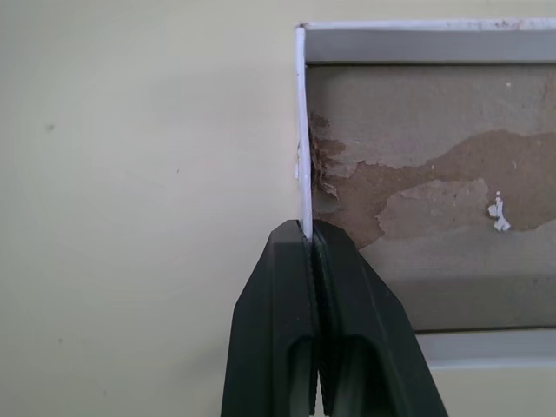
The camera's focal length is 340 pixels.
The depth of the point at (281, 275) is 6.8 cm.
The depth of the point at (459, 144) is 11.3 cm.
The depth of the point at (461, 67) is 11.3 cm.
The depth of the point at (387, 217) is 11.2 cm.
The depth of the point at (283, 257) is 7.3 cm.
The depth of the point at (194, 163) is 11.7 cm.
